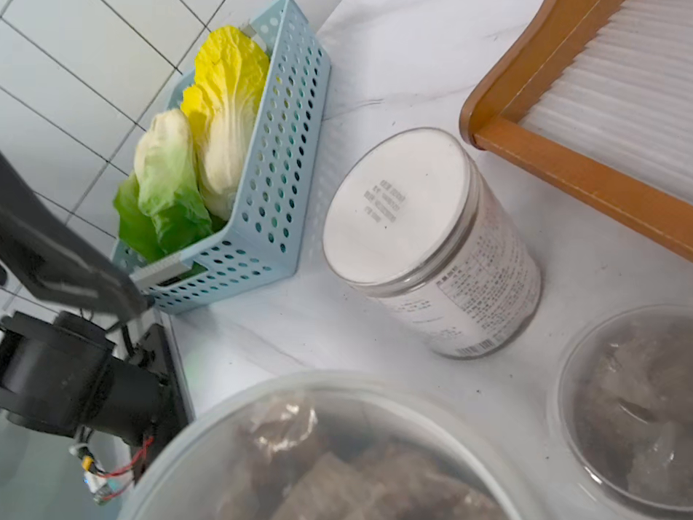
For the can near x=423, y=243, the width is 7.4 cm.
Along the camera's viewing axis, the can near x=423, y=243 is 22.1 cm out.
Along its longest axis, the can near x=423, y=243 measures 12.4 cm.
